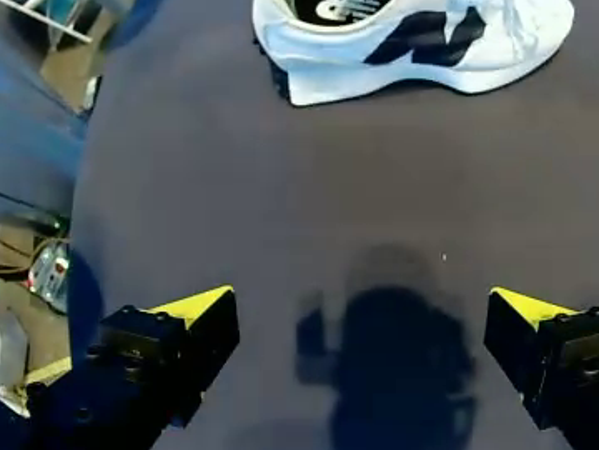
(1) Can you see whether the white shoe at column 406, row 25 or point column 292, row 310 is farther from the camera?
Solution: point column 292, row 310
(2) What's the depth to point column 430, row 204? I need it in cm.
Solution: 26.2
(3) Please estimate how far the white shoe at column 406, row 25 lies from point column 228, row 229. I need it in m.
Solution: 0.217
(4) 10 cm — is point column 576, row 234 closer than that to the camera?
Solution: no
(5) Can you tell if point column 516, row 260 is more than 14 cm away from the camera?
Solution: yes
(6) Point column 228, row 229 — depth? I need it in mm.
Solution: 303
